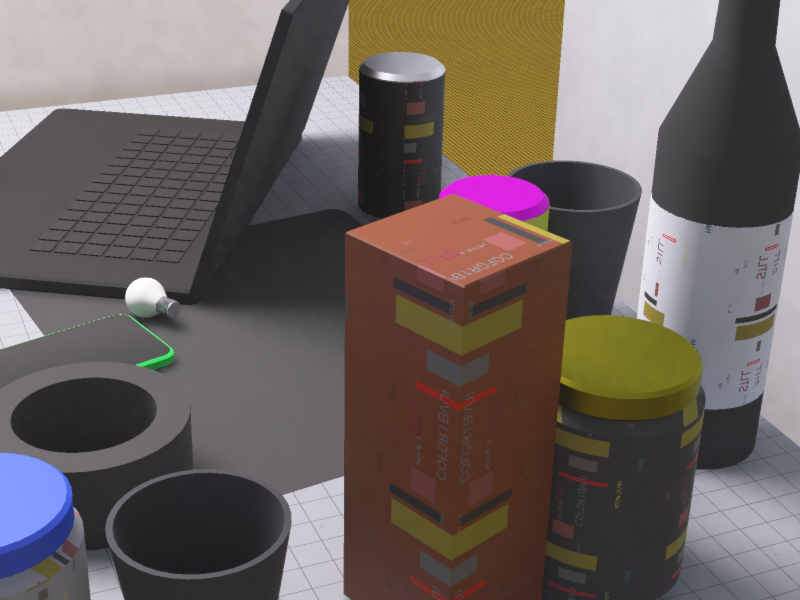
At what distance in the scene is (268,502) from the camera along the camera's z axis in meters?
0.62

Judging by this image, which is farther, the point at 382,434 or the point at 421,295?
the point at 382,434

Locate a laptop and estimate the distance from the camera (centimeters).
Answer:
[157,179], 111.5 centimeters

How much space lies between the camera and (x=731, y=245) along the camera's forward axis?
716 mm

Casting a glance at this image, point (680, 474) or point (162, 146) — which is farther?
point (162, 146)

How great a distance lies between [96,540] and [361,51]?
12.939 feet

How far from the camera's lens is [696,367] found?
0.63 m

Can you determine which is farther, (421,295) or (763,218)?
(763,218)

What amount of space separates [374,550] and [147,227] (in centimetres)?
46.0

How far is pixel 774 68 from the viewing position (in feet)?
2.29

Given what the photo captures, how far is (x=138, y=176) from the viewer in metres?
1.12

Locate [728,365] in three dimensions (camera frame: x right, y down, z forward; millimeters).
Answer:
(179, 36, 749)

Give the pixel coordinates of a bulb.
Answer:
[150, 299]

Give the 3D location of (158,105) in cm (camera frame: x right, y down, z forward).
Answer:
(-23.2, -18.7, 131.9)

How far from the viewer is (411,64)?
104.6 centimetres

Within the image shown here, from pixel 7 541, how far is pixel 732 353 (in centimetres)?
40.1

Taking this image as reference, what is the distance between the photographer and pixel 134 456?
0.69m

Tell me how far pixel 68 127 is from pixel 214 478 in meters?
0.67

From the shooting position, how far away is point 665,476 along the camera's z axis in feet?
2.07
